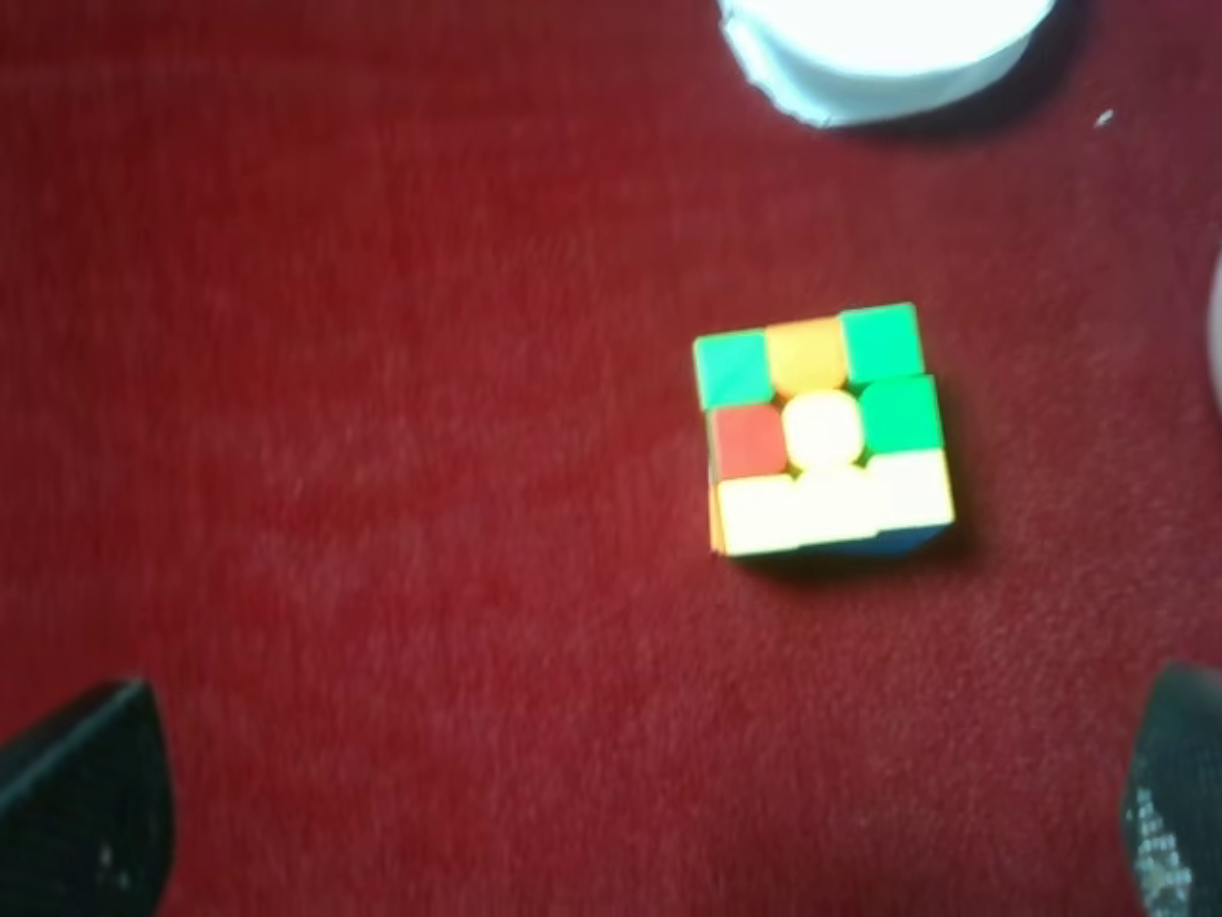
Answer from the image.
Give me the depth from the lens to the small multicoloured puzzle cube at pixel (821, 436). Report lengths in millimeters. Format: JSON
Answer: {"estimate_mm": 278}
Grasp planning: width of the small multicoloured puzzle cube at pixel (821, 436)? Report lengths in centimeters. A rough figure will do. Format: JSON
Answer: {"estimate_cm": 5}
